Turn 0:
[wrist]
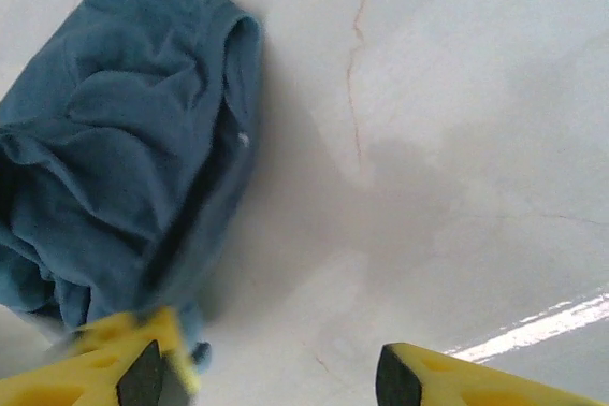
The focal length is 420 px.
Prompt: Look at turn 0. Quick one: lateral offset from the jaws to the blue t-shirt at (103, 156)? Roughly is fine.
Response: Best guess: 118 mm left.

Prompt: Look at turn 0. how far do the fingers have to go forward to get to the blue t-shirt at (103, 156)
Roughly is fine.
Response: 216 mm along the approach axis.

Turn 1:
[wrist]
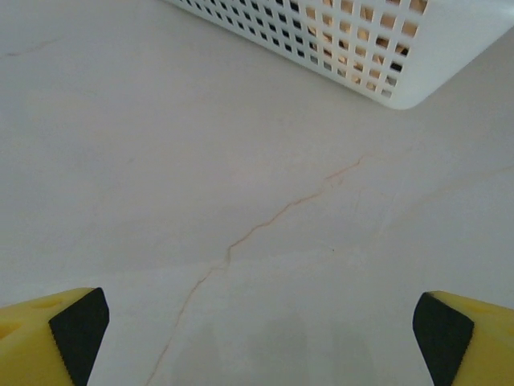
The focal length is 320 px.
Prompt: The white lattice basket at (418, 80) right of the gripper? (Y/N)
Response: Y

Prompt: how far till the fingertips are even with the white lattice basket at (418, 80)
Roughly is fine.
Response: The white lattice basket at (418, 80): 110 mm.

